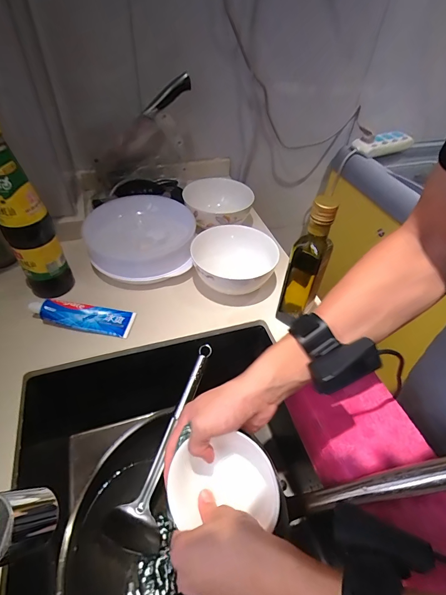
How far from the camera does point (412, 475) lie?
1.132ft

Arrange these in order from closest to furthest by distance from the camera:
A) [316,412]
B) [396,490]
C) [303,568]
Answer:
[303,568], [396,490], [316,412]

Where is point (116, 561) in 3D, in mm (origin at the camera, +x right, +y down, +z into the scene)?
(-160, 397, 483)

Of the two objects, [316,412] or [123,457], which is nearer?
[316,412]

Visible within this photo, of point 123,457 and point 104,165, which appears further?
point 104,165

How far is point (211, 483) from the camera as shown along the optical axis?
15.02 inches

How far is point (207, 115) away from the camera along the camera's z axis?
0.77 m

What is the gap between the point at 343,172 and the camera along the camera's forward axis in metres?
0.95

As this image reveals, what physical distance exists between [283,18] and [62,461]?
1012 mm

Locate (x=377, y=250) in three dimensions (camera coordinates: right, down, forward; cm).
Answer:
(17.4, -5.3, 36.0)

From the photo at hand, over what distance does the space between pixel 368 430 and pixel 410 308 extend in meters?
0.18

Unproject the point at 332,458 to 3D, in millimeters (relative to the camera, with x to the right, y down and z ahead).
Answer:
(137, 202, 403)

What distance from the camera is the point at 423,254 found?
33.5 centimetres

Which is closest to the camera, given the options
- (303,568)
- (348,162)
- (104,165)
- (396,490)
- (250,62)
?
(303,568)

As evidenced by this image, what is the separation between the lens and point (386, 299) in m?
0.34

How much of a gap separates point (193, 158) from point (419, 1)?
26.06 inches

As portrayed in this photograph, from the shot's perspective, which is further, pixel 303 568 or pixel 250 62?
pixel 250 62

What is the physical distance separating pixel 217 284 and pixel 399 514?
0.39 metres

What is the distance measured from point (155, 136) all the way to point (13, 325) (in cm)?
52.4

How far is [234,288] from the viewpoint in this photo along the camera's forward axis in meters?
0.55

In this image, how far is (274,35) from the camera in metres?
0.70

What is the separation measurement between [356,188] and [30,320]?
0.95 meters

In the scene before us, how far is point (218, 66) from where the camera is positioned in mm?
697
